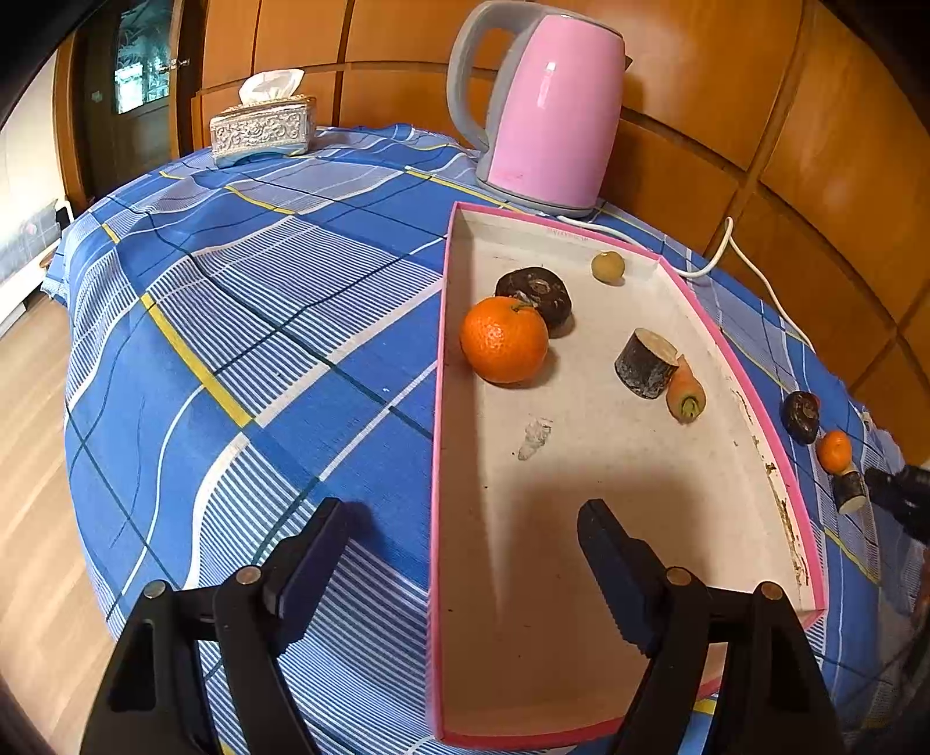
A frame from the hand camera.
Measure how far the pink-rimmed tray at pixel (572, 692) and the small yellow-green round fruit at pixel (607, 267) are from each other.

My estimate is 270 millimeters.

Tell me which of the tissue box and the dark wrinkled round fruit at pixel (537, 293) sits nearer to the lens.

Should be the dark wrinkled round fruit.

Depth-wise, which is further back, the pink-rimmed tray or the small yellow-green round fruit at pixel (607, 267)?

Looks like the small yellow-green round fruit.

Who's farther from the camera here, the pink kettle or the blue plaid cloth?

It would be the pink kettle.

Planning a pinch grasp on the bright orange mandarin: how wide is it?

Around 39 millimeters, I'd say.

